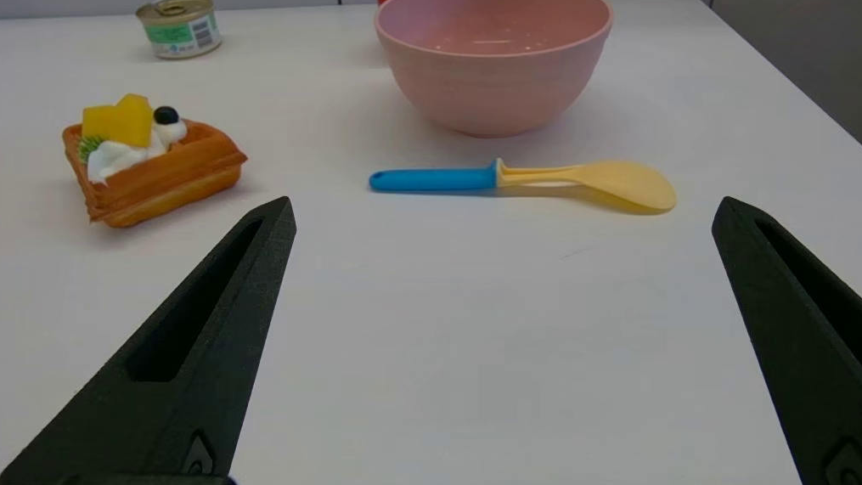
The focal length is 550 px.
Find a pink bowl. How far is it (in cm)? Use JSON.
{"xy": [493, 38], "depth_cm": 45.8}
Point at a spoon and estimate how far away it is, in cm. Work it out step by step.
Pixel: (622, 178)
Edges: (416, 169), (673, 189)
Apparent size = √((673 - 416)² + (189 - 169)²) = 258 px
Real size ≈ 15.8 cm
Depth = focal length · real size / apparent size = 550 · 15.8 / 258 = 33.7 cm
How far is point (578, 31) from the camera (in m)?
0.419
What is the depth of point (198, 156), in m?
0.336
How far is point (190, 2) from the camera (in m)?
0.565
